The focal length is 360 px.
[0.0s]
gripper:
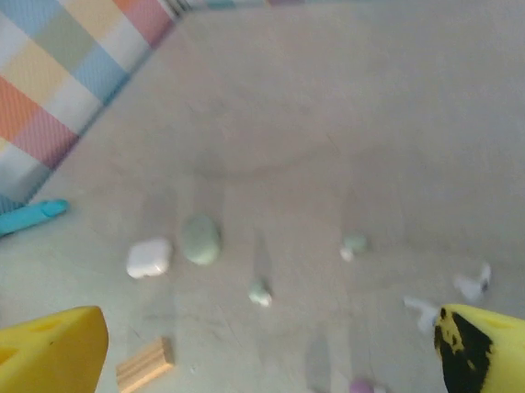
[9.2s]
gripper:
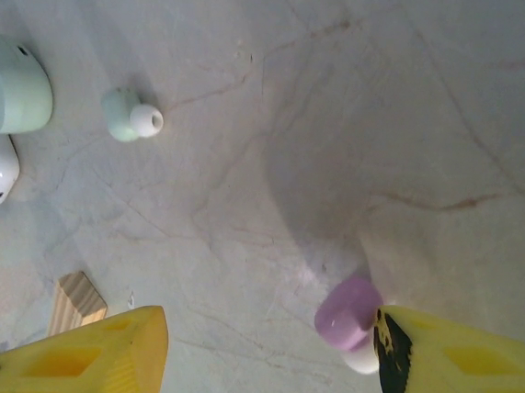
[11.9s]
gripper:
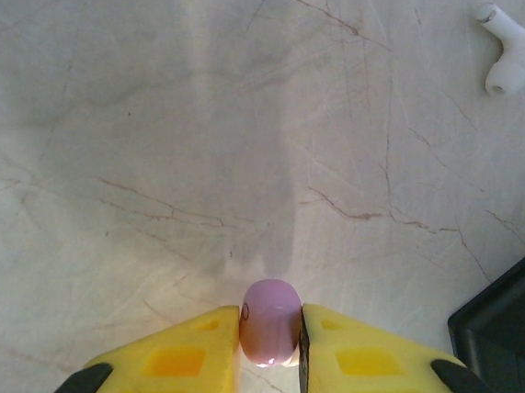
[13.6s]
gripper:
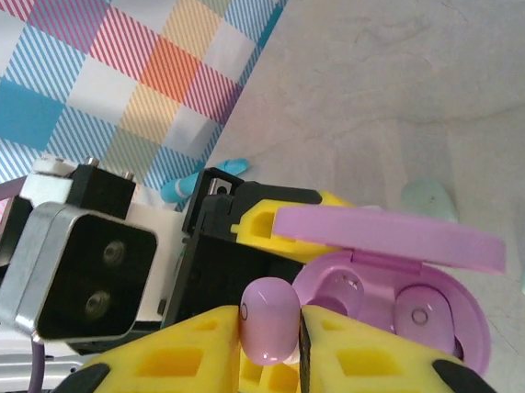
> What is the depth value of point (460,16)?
Roughly 38.1 centimetres.
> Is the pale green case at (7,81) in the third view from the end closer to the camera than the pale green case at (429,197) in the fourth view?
Yes.
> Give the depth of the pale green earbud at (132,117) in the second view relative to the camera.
Roughly 13.6 centimetres.
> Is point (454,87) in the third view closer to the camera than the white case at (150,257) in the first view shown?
Yes.
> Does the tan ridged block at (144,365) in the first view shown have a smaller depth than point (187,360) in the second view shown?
No.
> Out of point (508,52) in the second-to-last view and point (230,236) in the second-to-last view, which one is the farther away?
Point (508,52) in the second-to-last view.
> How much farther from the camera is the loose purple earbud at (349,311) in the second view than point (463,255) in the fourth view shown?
2.0 centimetres.
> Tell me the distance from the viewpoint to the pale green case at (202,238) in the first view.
Roughly 39.5 centimetres.
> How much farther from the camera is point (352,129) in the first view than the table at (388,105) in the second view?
32.3 centimetres.
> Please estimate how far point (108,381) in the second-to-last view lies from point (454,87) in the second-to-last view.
Roughly 12.4 centimetres.
